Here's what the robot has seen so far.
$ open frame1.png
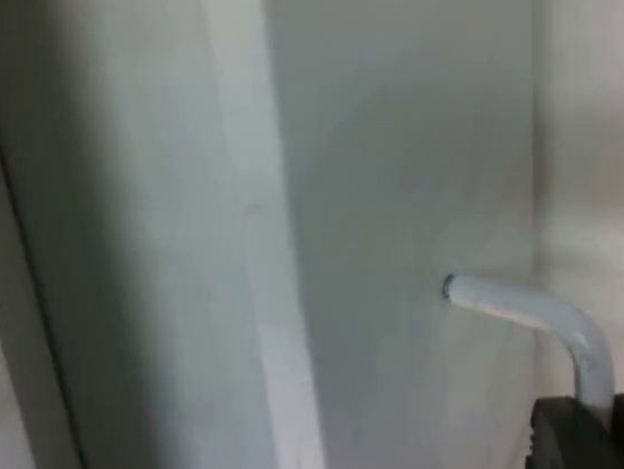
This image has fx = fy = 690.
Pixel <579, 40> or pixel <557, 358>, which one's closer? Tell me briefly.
Pixel <579, 40> sits closer.

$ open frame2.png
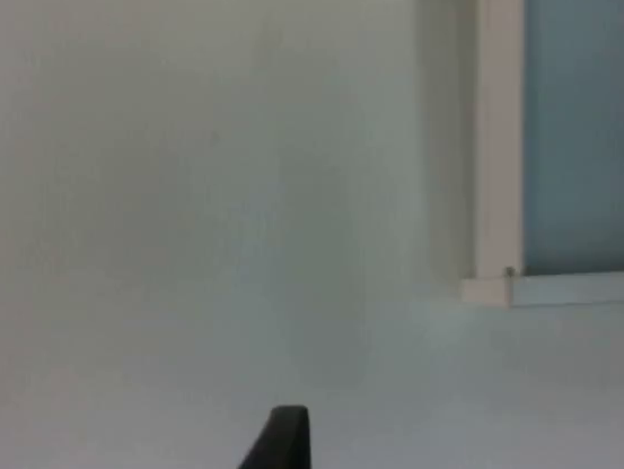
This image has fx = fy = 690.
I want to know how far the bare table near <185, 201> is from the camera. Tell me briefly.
Somewhere near 342 millimetres.

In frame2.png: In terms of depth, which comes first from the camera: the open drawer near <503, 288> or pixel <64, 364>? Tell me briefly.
It's the open drawer near <503, 288>.

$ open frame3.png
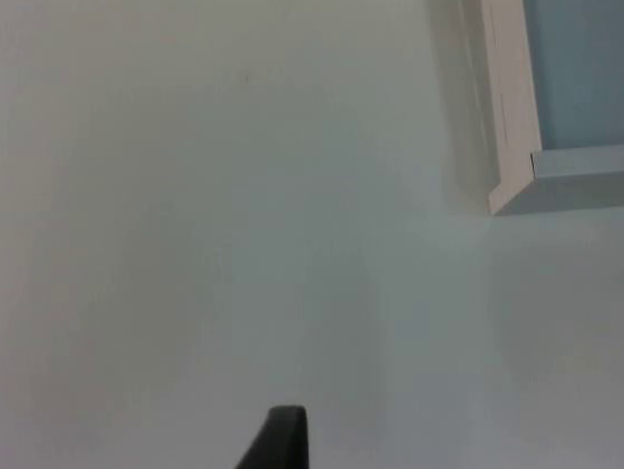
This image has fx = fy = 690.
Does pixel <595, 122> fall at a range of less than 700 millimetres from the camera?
yes

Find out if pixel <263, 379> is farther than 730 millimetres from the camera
no

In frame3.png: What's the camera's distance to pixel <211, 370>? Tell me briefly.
Roughly 330 millimetres from the viewpoint.

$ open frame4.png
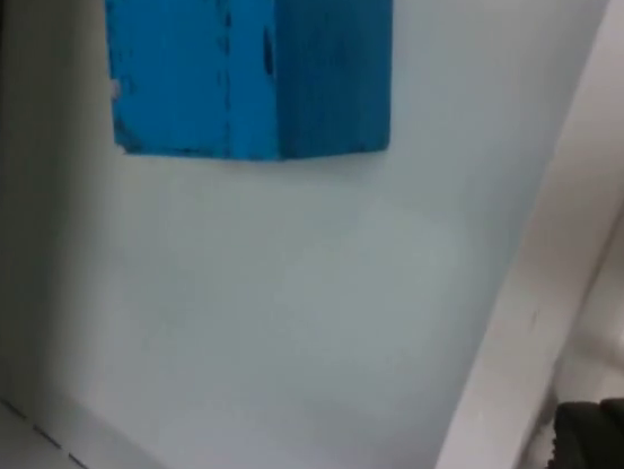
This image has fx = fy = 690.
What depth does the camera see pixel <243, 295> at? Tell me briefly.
Looks like 246 millimetres.

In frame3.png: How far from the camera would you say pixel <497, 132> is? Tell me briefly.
The depth is 360 millimetres.

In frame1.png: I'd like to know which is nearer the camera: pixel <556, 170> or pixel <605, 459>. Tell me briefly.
Pixel <605, 459> is the nearer one.

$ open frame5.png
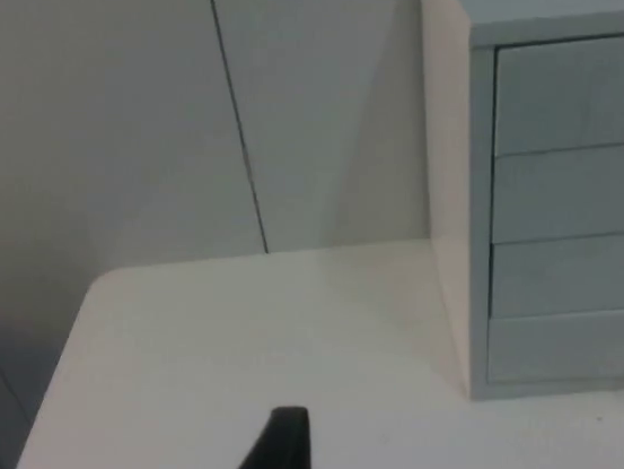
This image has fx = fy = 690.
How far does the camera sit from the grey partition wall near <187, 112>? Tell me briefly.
Its depth is about 743 millimetres.

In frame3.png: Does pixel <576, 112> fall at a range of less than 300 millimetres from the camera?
no

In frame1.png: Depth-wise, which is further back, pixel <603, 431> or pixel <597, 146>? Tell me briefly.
Pixel <597, 146>, it's more distant.

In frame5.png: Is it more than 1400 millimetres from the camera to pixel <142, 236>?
no

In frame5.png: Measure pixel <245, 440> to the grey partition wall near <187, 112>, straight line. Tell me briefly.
About 346 millimetres, straight-line.

